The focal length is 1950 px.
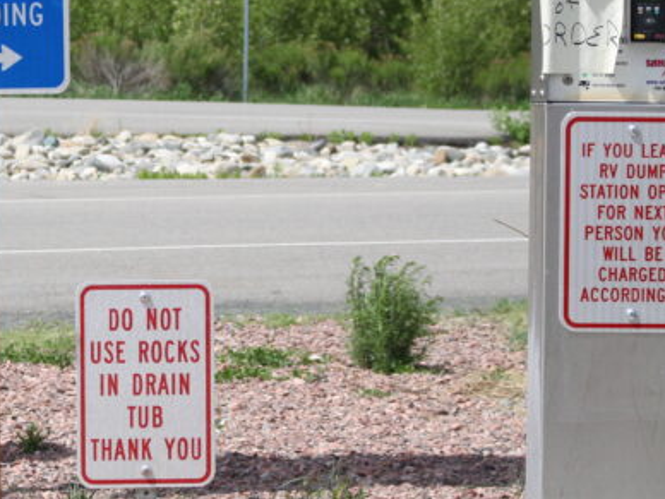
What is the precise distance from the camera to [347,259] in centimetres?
1259

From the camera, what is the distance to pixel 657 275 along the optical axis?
5.03m

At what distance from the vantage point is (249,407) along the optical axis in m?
7.69

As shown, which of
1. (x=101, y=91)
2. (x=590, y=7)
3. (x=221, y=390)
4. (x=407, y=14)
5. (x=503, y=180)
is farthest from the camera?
(x=407, y=14)

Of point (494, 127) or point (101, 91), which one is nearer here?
point (494, 127)

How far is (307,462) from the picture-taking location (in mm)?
6810

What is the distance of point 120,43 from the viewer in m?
29.8

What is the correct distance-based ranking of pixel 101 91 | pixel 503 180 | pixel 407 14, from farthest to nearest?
1. pixel 407 14
2. pixel 101 91
3. pixel 503 180

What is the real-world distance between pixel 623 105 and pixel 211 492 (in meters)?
2.09

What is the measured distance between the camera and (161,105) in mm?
25590

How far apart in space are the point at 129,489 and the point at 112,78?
23696 mm

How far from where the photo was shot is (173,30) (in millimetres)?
30722

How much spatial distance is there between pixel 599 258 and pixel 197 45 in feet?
81.8

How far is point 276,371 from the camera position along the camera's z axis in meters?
8.46

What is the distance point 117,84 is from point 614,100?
2458cm

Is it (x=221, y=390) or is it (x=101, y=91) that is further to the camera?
(x=101, y=91)

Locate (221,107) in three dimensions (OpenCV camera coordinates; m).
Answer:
(-1.43, -1.84, 25.33)

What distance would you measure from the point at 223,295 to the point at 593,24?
6.26 metres

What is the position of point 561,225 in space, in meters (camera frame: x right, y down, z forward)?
(0.57, -0.06, 4.98)

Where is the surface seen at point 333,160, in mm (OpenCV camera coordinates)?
(9, -917, 20221)

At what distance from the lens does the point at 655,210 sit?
16.5 feet

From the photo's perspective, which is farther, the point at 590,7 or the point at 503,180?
the point at 503,180

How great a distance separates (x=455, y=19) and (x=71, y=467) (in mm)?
23238
